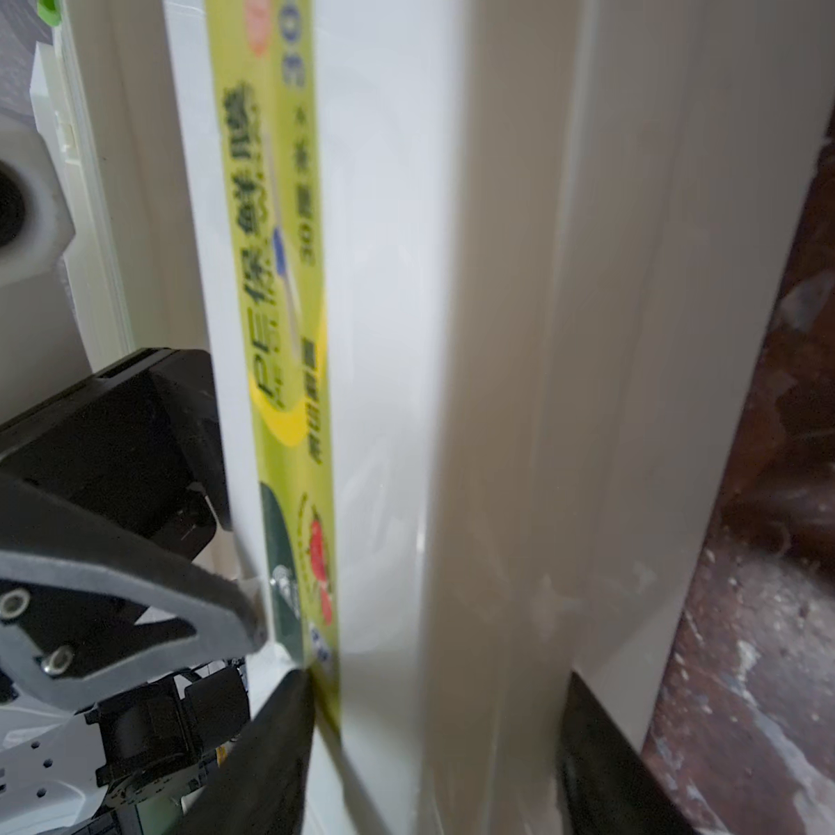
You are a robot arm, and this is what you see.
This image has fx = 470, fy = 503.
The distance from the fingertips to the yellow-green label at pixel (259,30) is 4in.
